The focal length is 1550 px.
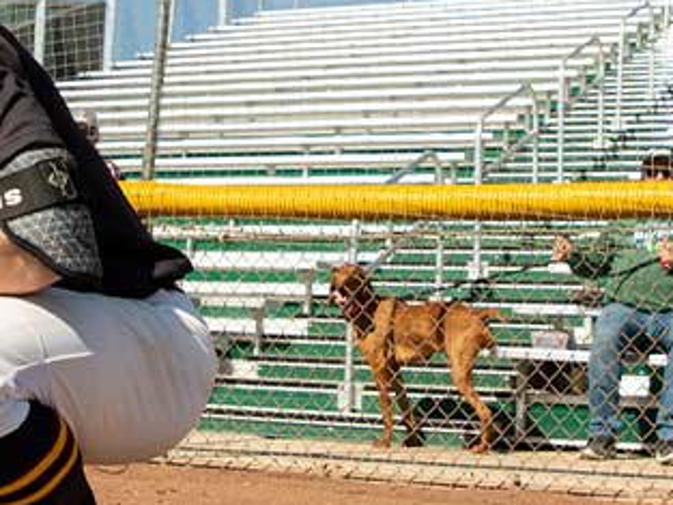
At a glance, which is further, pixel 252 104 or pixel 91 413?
pixel 252 104

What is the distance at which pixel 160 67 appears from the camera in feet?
27.3

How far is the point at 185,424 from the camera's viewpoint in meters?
3.14

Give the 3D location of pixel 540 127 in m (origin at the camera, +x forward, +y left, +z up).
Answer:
(13.09, -1.70, 1.05)

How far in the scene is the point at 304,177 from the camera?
13.7 meters

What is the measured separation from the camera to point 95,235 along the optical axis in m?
2.81

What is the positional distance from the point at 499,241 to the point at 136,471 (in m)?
3.01

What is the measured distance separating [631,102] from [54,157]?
11.3 metres

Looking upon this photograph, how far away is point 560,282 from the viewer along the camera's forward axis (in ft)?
28.4

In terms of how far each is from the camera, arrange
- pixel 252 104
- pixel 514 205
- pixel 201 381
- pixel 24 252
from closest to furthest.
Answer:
pixel 24 252, pixel 201 381, pixel 514 205, pixel 252 104

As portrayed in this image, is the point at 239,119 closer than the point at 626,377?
No

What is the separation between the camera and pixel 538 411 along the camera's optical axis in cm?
834

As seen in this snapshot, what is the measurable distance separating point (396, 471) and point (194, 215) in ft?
4.77

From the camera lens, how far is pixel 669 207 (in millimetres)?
6054

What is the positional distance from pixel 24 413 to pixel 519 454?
16.8 feet

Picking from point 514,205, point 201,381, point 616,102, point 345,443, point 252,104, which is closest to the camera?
point 201,381

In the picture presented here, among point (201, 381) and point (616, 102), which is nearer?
point (201, 381)

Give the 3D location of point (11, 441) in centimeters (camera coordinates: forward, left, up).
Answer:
(275, 58, -34)

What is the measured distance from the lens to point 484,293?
918 centimetres

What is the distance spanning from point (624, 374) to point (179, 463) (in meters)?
2.31

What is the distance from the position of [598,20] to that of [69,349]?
13891 millimetres

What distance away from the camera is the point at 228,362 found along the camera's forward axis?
27.4 feet

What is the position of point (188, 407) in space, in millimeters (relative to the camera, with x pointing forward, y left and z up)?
(3113, 298, -308)
